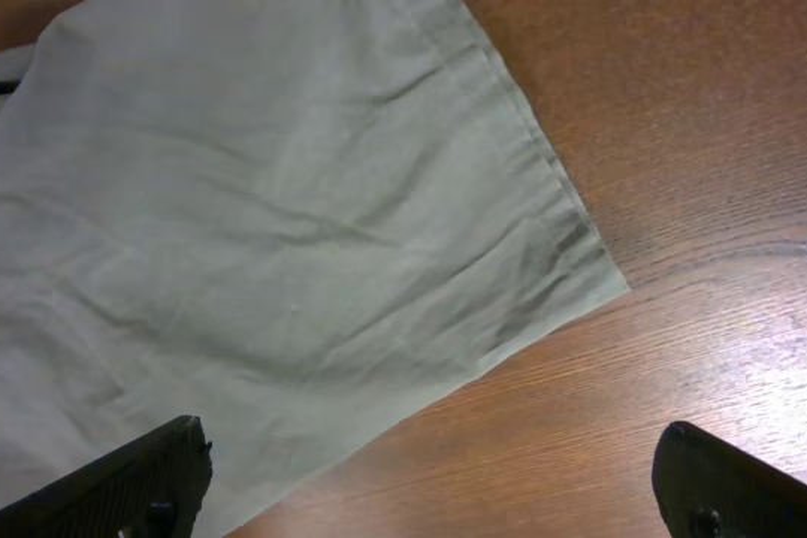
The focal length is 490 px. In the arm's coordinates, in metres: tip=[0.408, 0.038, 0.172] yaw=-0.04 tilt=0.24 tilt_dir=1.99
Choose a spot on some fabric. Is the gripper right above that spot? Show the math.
Fabric: pixel (277, 236)
Spot straight below the gripper: (467, 261)
Error right in the picture ~ -0.112 m
Error up in the picture ~ 0.012 m
Picture right, in the arm's axes = (cos(yaw), sin(yaw)) = (cos(-0.04), sin(-0.04)) = (0.999, -0.040)
Picture up, in the arm's axes = (-sin(yaw), cos(yaw)) = (0.040, 0.999)
Move = error right * picture right + error up * picture up = -0.112 * (0.999, -0.040) + 0.012 * (0.040, 0.999) = (-0.111, 0.016) m
Target = tip + move = (0.408, 0.038) + (-0.111, 0.016) = (0.297, 0.054) m
Distance to move = sqrt((-0.111)**2 + 0.016**2) = 0.112 m
Lined up (within 0.02 m)? 0.112 >= 0.02, so no
